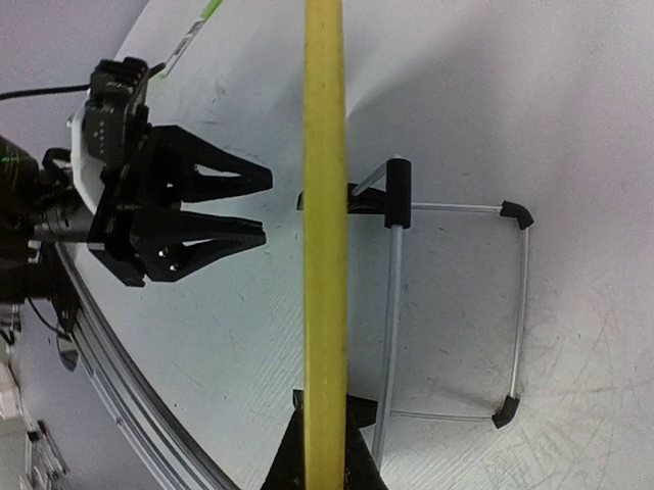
[request] I need the actual distance from pixel (147, 388) to pixel (300, 166), not the on-screen one. (Unit: inches) Digits only.
[reply] 12.7
[request] Calculate the distance from pixel (485, 223) to pixel (59, 317). (Unit: inches) Digits only.
[reply] 24.1
[request] Work out how far pixel (485, 223) is from the camera's viewpoint. (Unit: inches) Digits only.
[reply] 9.1
[request] Tell me the distance from the viewpoint to pixel (300, 166). (Unit: inches) Digits only.
[reply] 11.9
